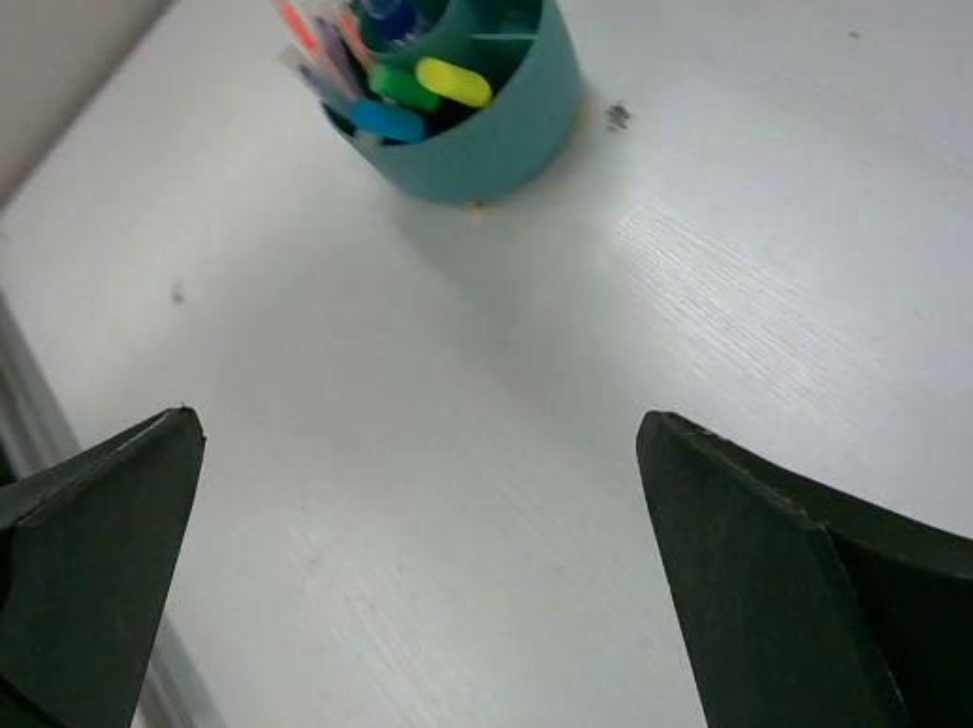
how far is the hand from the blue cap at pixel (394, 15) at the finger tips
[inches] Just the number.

12.0

